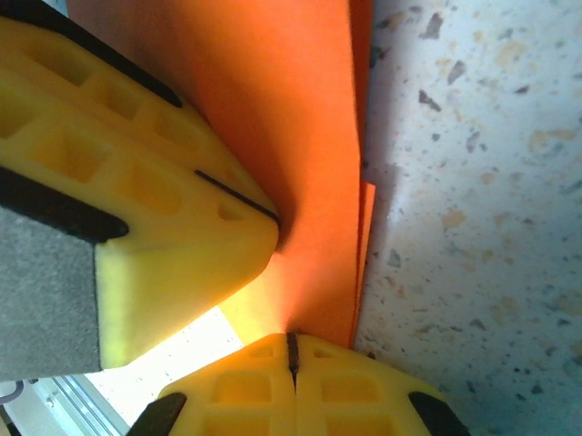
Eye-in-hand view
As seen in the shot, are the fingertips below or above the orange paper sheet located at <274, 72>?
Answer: Below.
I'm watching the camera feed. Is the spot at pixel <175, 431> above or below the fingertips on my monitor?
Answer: Below.
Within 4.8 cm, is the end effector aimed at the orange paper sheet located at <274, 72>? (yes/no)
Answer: No.
